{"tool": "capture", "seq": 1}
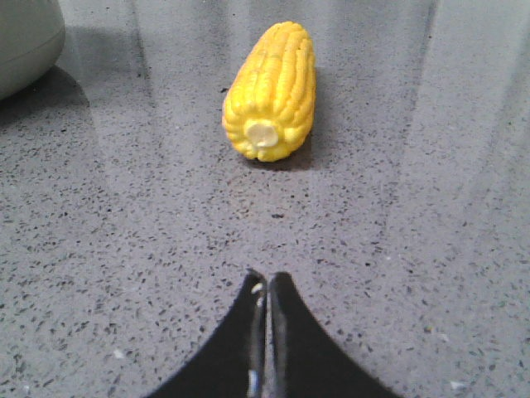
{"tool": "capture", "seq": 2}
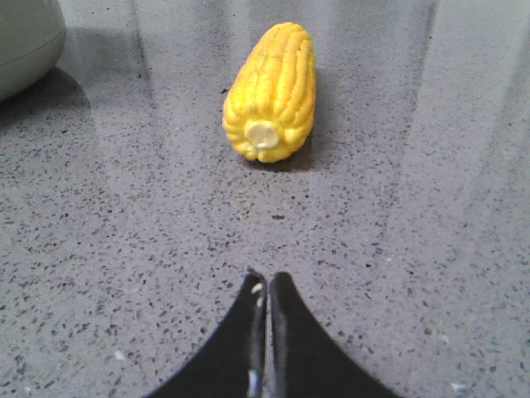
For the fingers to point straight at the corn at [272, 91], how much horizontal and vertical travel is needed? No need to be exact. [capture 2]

Right by 0 in, up by 2 in.

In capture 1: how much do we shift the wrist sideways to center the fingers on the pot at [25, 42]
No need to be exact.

Left by 7 in.

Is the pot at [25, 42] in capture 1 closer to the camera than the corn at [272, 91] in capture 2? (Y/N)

N.

